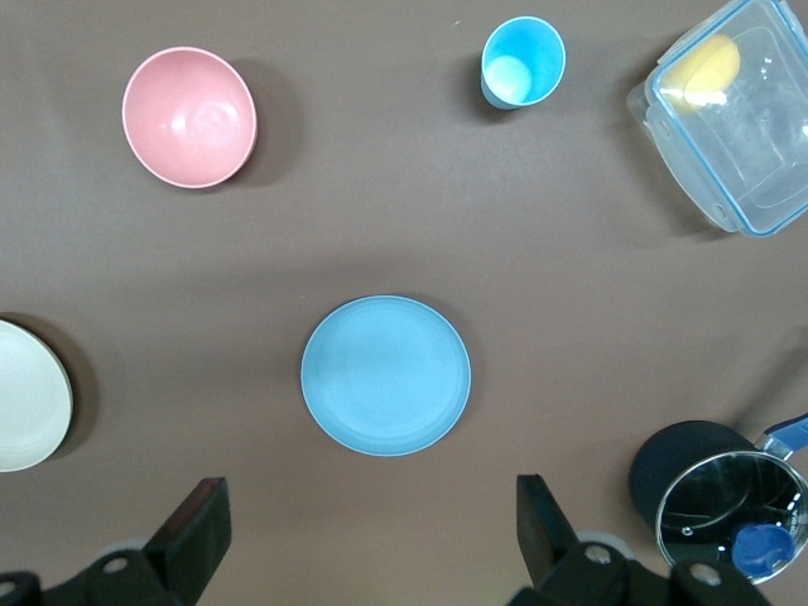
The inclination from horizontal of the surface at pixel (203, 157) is 16 deg.
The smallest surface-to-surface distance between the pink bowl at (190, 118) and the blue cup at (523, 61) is 9.2 inches.
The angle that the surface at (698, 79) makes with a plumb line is 81 deg.
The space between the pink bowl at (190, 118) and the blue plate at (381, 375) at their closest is 7.4 inches.
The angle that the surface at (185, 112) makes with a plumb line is 69 deg.
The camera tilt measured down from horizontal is 79 deg.
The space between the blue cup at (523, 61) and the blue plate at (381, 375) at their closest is 8.8 inches.
